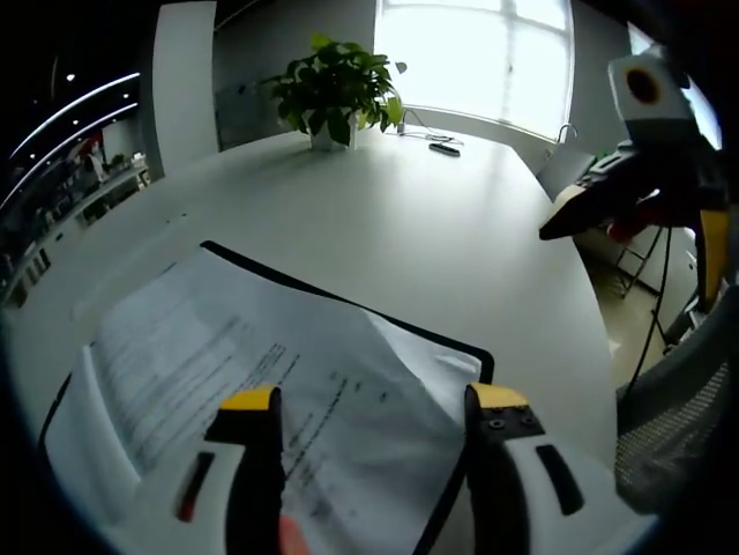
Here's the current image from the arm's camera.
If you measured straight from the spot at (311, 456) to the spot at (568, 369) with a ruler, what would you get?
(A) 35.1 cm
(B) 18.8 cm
B
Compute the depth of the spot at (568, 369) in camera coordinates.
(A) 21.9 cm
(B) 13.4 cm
B
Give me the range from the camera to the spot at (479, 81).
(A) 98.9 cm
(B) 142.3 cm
B
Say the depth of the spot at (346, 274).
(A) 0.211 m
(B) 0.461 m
A
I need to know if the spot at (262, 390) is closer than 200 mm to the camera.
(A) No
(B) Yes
B
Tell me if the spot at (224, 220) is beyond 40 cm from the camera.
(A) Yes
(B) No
B
